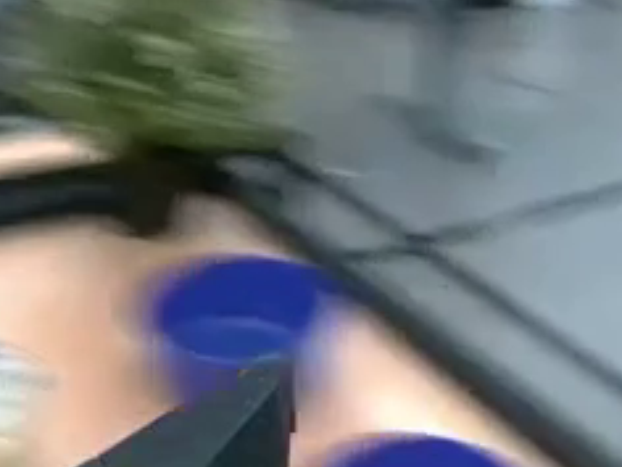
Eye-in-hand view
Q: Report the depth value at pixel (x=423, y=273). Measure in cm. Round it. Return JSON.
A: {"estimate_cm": 238}
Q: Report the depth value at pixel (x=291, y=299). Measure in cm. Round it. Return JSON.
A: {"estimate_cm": 56}
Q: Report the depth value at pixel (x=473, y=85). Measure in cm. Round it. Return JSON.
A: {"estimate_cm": 398}
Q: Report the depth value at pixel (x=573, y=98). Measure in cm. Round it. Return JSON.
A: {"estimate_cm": 386}
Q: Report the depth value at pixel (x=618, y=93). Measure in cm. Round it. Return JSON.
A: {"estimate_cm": 398}
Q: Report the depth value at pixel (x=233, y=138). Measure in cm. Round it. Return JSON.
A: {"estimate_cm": 61}
